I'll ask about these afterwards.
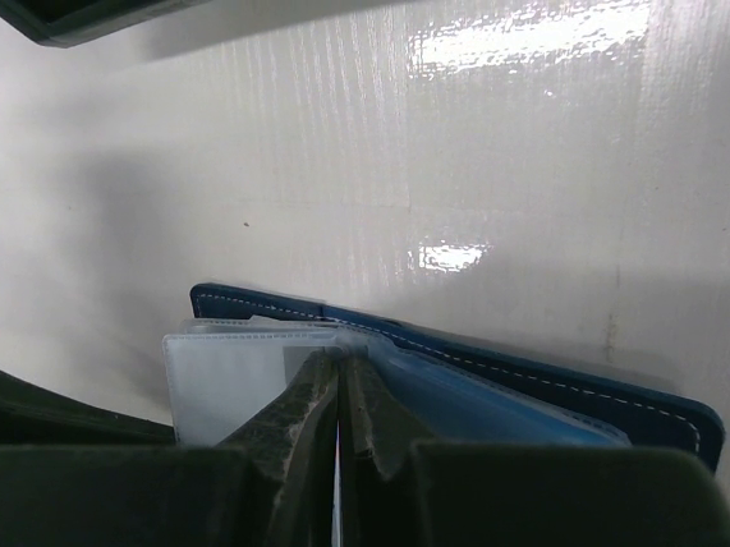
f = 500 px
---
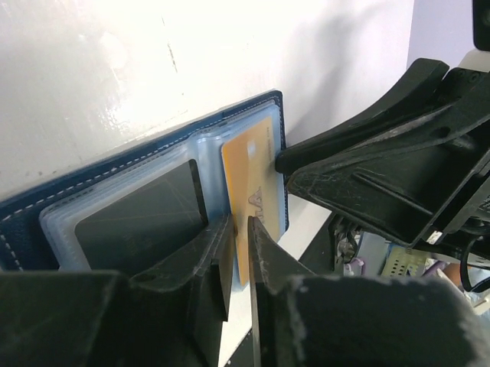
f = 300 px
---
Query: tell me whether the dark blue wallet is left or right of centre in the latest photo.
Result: Left.
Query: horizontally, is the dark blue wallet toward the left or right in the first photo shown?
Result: Right.
